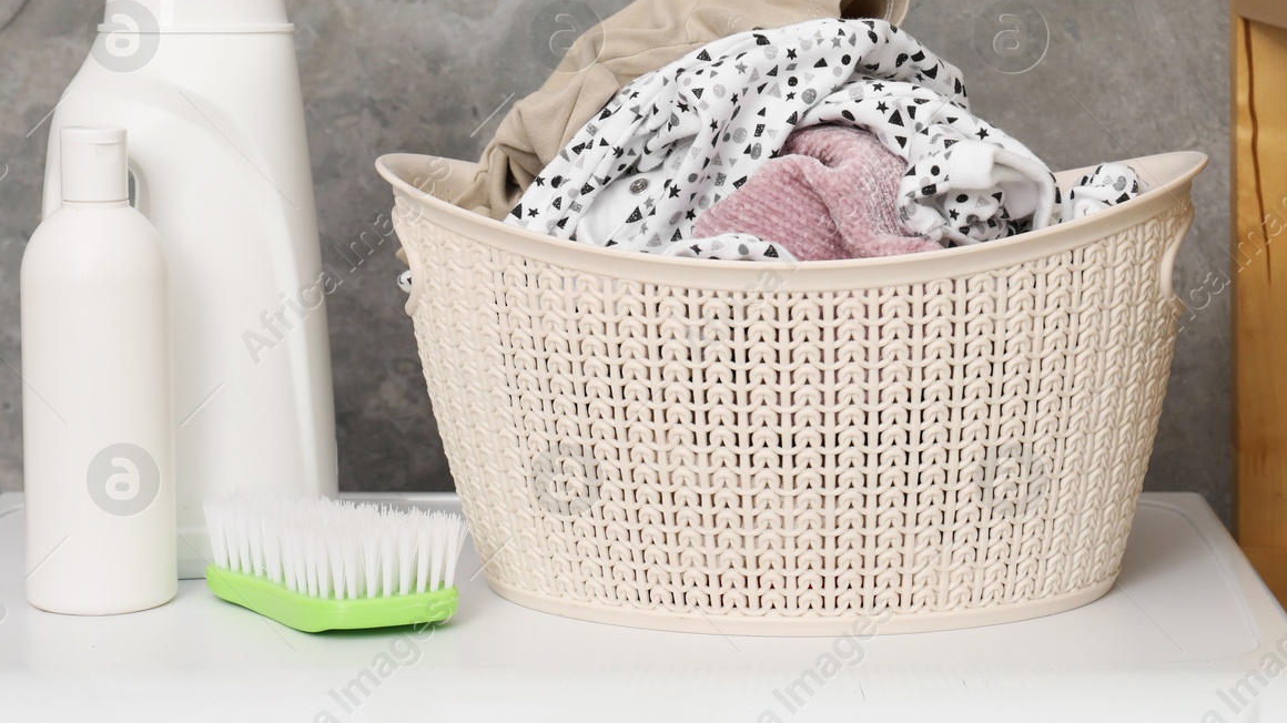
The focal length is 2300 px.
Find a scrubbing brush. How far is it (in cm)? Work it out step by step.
Location: (334, 562)
Opposite edges: (212, 549), (455, 572)
Size in the image = √((455 − 212)² + (572 − 549)²) = 244 px
Real size ≈ 11.0 cm
Depth = focal length × real size / size in the image = 2300 × 11.0 / 244 = 103.7 cm
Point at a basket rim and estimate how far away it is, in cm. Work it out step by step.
Location: (810, 273)
Opposite edges: (398, 230), (1179, 237)
Size in the image = √((1179 − 398)² + (237 − 230)²) = 781 px
Real size ≈ 33.2 cm
Depth = focal length × real size / size in the image = 2300 × 33.2 / 781 = 97.8 cm
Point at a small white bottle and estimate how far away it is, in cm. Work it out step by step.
Location: (98, 394)
Opposite edges: (91, 128), (102, 613)
Size in the image = √((102 − 91)² + (613 − 128)²) = 485 px
Real size ≈ 22.0 cm
Depth = focal length × real size / size in the image = 2300 × 22.0 / 485 = 104.3 cm
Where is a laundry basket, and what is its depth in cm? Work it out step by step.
Location: (796, 415)
Opposite edges: (434, 407), (1158, 415)
Size in the image = √((1158 − 434)² + (415 − 407)²) = 724 px
Real size ≈ 31.5 cm
Depth = focal length × real size / size in the image = 2300 × 31.5 / 724 = 100.1 cm
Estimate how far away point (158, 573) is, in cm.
106.3
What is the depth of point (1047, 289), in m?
0.982
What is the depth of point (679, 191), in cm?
105.6
